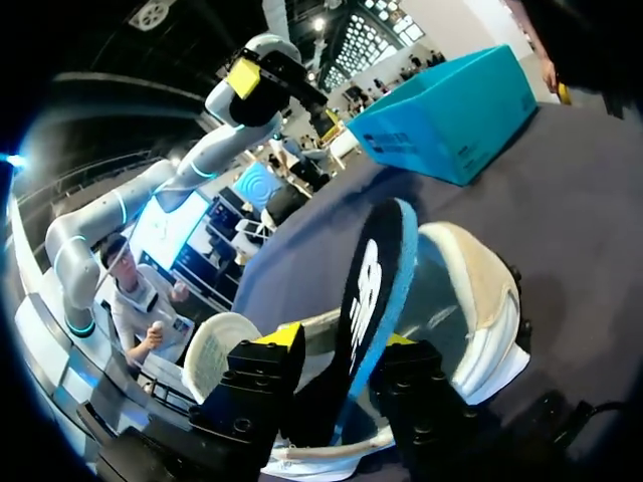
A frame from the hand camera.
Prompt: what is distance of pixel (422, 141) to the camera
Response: 0.256 metres.

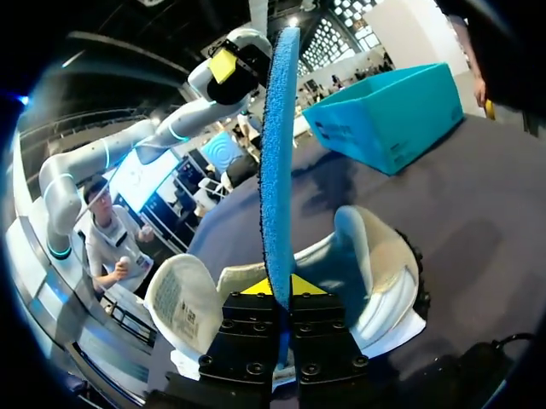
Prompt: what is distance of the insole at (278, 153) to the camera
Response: 0.064 metres.

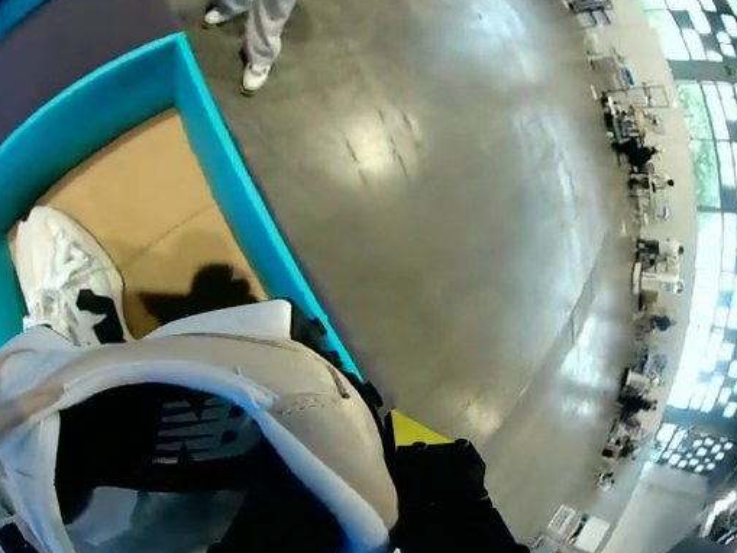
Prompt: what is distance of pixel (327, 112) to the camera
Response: 1.236 metres.

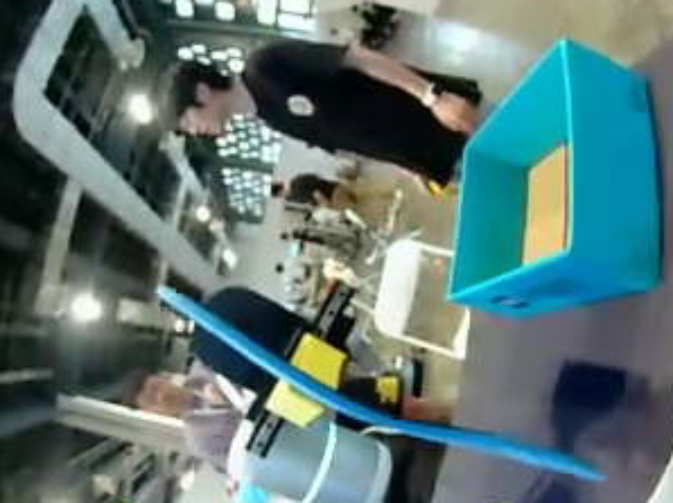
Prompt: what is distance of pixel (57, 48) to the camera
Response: 5.040 metres.

